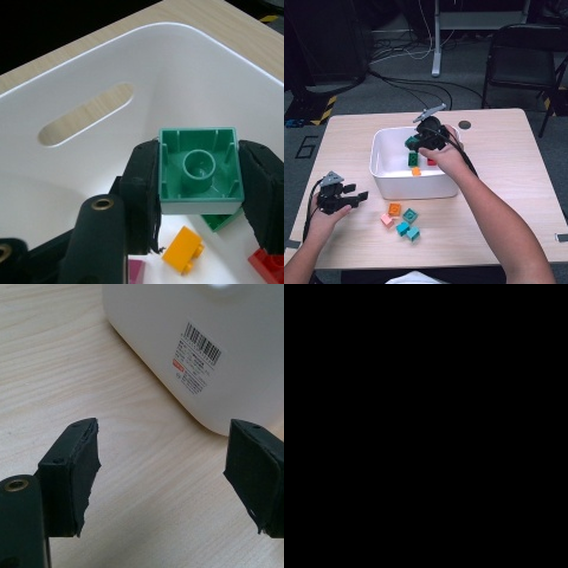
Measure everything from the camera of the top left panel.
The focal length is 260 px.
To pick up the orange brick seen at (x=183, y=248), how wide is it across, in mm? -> Around 31 millimeters
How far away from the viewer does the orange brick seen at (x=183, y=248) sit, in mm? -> Around 211 millimeters
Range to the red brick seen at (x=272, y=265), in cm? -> Around 20.5 centimeters
